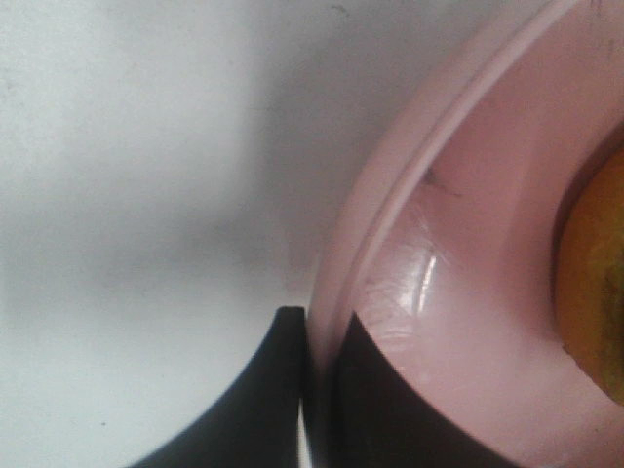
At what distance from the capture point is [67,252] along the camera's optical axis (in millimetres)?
119

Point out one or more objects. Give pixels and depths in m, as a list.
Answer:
- burger (597, 283): 0.135 m
- round pink plate (468, 292): 0.141 m

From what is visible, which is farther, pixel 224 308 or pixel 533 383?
pixel 533 383

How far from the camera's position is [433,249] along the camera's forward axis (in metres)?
0.133

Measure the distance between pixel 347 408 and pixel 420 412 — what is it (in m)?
0.011

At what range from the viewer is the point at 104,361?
13.2cm

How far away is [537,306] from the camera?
0.151 meters

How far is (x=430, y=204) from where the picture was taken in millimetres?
128

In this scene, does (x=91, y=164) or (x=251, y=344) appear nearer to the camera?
(x=91, y=164)

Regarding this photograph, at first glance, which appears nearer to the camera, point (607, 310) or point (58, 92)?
point (58, 92)

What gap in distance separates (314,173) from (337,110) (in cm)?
1.7

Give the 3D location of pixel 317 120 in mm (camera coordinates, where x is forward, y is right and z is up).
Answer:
(124, 1, 24)

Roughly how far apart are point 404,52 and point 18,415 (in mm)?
140

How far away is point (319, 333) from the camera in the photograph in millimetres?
104

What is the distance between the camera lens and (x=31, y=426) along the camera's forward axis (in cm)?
13.3

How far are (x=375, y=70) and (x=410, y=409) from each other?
0.083 meters

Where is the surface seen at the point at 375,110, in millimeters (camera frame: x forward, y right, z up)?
(128, 17, 27)

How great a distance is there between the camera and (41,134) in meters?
0.108
